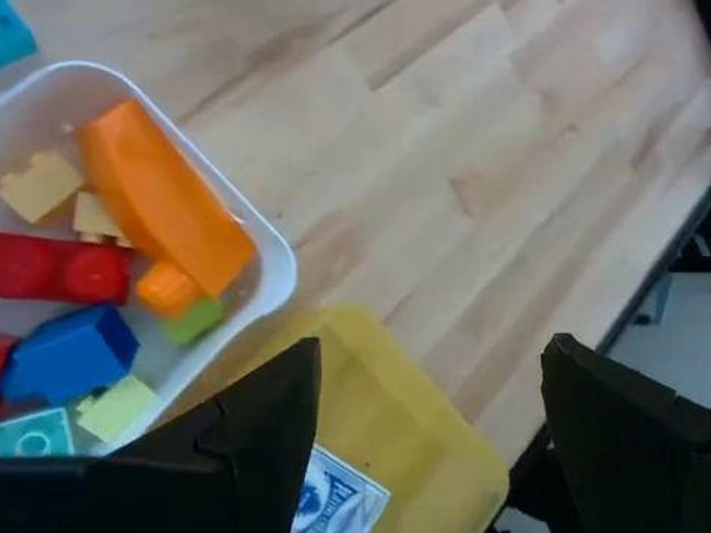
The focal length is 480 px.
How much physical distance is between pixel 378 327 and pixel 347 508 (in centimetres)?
13.0

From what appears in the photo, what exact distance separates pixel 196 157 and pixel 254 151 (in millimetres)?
94

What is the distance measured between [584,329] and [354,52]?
325 mm

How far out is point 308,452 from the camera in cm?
9.4

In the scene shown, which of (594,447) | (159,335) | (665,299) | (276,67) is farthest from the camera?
(665,299)

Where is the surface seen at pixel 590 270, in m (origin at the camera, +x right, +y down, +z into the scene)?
(0.229, 0.004, 0.452)

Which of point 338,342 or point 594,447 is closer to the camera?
point 594,447

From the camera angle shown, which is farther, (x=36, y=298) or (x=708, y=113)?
(x=708, y=113)

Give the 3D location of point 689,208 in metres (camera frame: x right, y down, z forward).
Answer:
(0.385, -0.068, 0.526)

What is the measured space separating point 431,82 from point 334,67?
0.083 meters

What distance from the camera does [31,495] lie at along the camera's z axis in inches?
1.47

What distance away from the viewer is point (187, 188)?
23.3cm

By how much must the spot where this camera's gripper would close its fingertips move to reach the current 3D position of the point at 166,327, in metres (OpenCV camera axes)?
(-0.115, 0.012, 0.148)

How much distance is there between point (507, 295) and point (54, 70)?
342 mm

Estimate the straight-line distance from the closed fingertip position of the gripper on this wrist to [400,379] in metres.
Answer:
0.219

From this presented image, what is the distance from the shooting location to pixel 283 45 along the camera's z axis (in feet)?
1.060

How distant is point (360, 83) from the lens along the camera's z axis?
34.7 cm

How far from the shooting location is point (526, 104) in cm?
41.6

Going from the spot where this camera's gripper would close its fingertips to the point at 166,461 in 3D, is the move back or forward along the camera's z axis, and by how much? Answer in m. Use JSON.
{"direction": "back", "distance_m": 0.051}

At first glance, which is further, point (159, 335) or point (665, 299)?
point (665, 299)

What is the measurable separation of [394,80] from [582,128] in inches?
8.24

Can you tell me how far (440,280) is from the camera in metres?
0.377

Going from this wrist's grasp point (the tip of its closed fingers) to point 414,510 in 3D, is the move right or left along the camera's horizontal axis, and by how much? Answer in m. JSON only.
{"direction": "right", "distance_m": 0.027}

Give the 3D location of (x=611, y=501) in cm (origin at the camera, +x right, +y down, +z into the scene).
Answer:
(4.2, 3.8, 7.4)

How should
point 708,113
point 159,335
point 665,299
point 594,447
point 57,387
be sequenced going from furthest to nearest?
point 665,299 → point 708,113 → point 159,335 → point 57,387 → point 594,447

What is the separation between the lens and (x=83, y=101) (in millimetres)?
220

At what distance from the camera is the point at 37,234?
25.9cm
